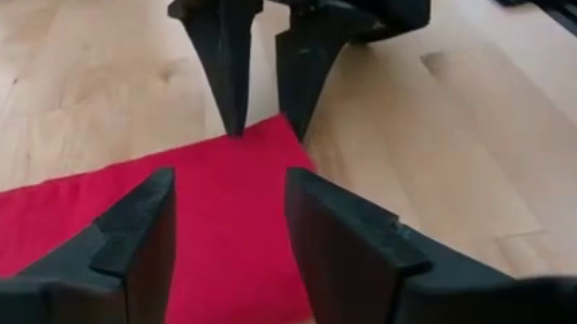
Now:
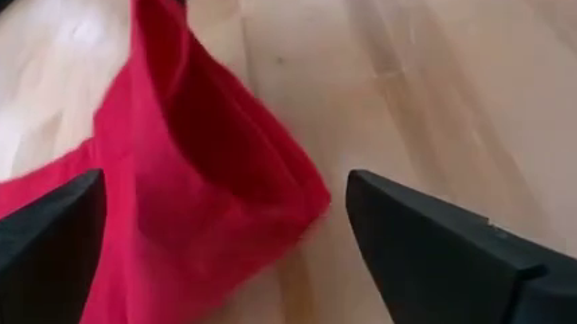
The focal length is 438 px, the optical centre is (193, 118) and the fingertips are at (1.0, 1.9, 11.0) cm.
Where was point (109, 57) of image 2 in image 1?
[62, 129]
